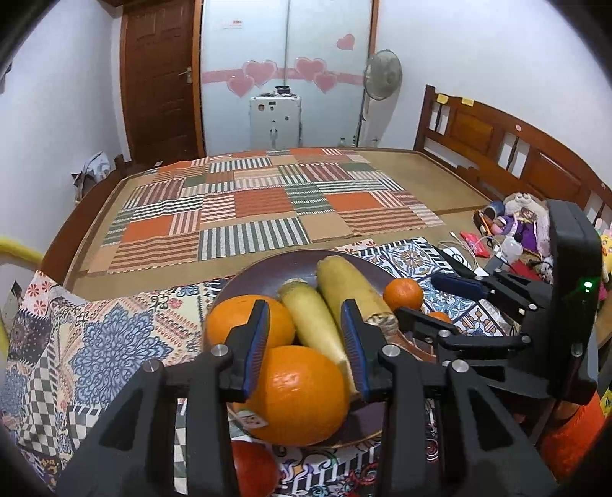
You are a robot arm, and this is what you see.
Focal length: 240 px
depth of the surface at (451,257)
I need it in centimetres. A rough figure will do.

44 cm

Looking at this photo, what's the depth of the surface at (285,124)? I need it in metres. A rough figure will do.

1.49 m

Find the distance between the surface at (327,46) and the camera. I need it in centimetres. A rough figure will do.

145 cm

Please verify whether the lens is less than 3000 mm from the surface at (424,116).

yes

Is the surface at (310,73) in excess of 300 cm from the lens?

no

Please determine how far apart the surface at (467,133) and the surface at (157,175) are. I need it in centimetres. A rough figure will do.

169 cm

